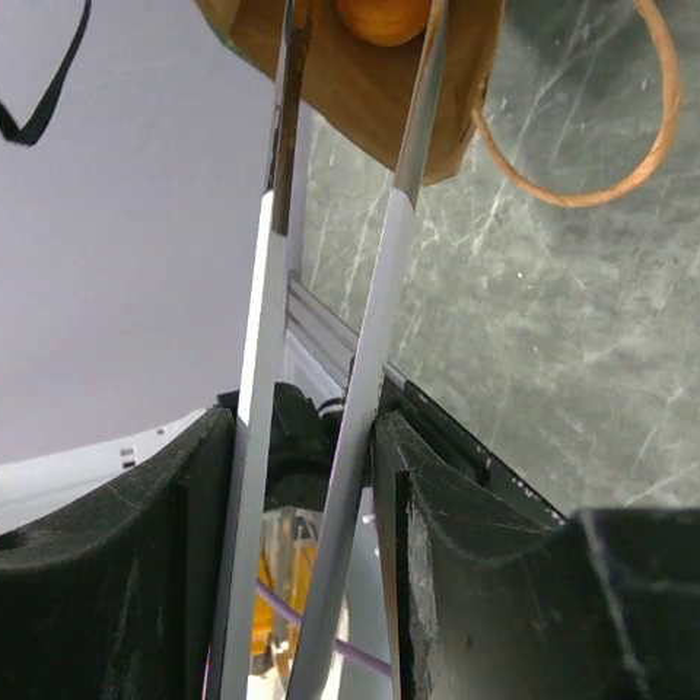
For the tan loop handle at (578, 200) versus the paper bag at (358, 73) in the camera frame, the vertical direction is down.
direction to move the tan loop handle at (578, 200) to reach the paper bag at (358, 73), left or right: left
